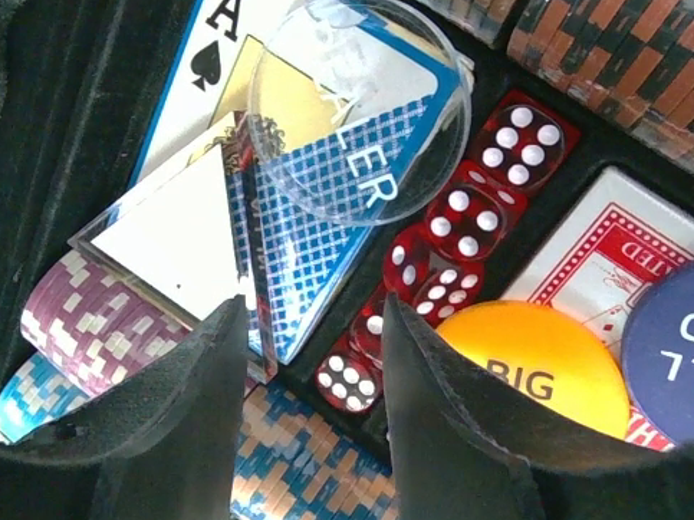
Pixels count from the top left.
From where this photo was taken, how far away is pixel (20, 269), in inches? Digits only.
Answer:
7.2
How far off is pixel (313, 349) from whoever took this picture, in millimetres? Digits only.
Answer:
169
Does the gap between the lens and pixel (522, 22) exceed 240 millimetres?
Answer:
No.
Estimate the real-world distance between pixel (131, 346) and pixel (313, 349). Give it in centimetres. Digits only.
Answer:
5.0
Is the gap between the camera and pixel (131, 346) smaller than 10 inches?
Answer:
Yes.
